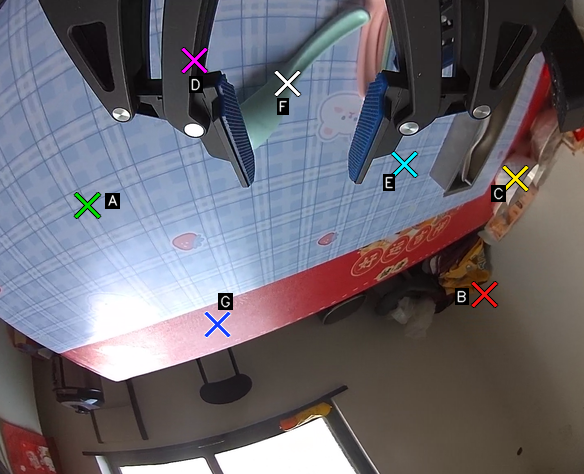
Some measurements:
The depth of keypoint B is 0.970 m.
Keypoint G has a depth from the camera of 0.382 m.
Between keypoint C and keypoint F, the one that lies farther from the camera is keypoint C.
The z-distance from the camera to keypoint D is 0.050 m.
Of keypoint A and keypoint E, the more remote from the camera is keypoint E.
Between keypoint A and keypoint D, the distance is 0.167 m.
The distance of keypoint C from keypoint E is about 0.395 m.
